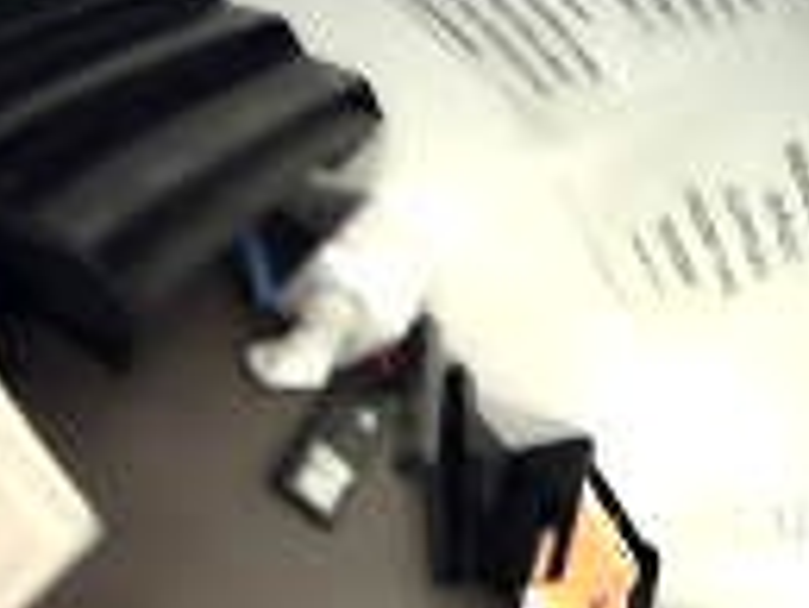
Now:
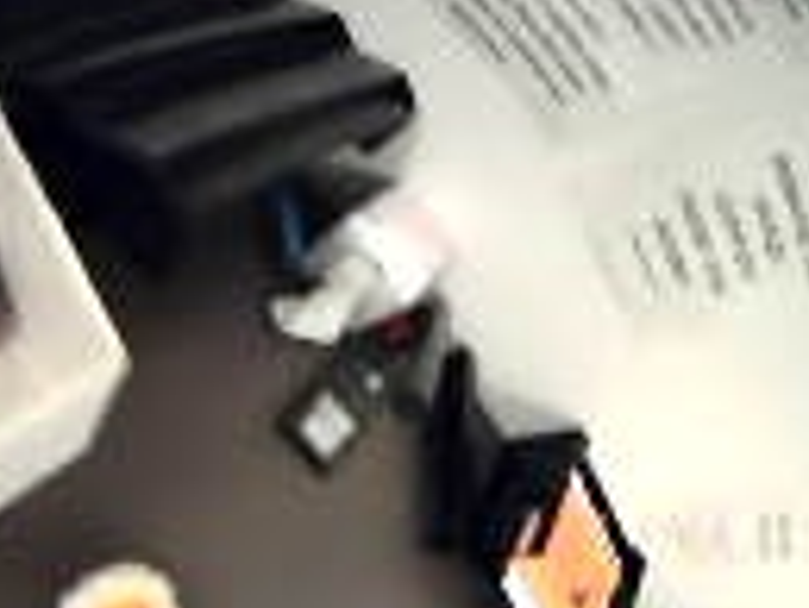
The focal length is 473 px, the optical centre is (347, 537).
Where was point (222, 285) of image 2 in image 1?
[192, 336]
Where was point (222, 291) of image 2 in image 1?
[193, 344]
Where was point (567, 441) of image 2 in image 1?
[574, 450]
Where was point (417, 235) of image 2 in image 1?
[398, 254]
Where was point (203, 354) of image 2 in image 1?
[183, 418]
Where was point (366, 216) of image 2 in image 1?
[341, 243]
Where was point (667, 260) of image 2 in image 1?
[673, 259]
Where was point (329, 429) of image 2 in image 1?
[326, 481]
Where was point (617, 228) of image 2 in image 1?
[617, 229]
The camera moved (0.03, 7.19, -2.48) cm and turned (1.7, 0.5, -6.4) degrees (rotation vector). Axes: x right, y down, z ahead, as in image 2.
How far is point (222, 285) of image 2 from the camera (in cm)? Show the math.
Same point in image 1: (192, 336)
Lens distortion: too large to triangulate
Depth by eye ≈ 47.3 cm
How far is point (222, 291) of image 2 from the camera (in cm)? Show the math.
Same point in image 1: (193, 344)
Lens distortion: too large to triangulate
Depth by eye ≈ 47.4 cm
